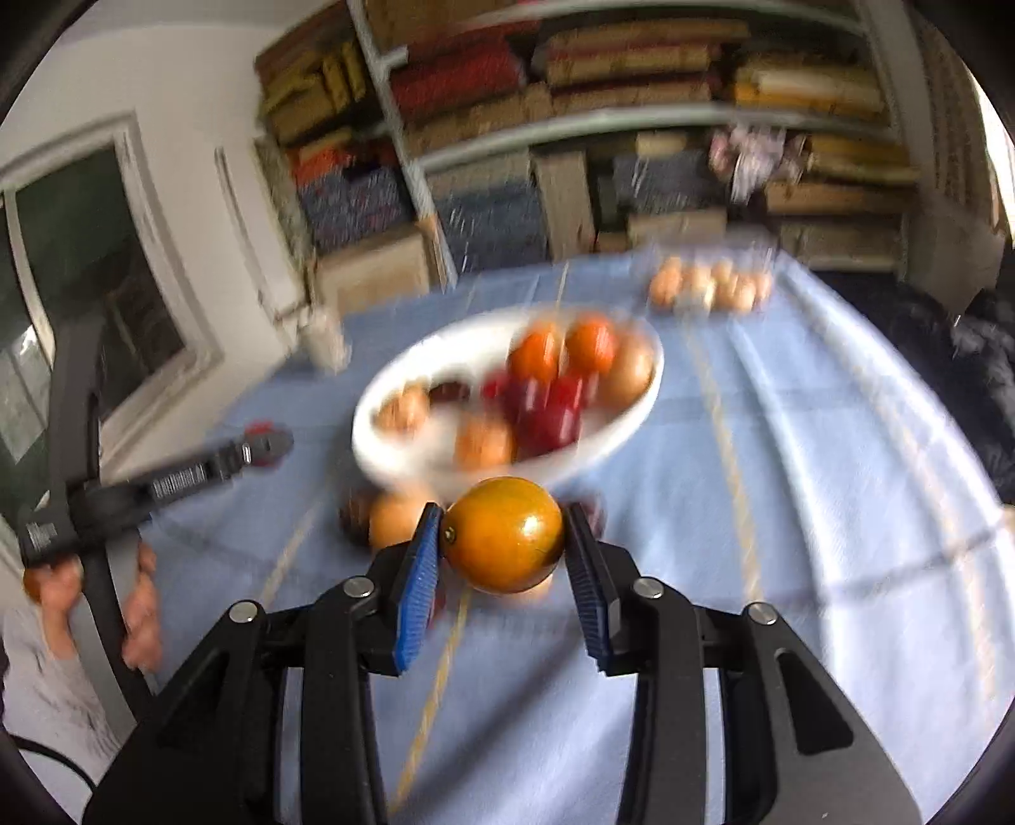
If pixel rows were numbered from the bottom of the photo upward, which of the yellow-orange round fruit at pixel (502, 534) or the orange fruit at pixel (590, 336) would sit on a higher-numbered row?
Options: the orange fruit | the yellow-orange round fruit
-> the orange fruit
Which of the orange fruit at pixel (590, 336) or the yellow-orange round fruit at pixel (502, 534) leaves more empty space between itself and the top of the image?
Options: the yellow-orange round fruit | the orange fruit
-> the yellow-orange round fruit
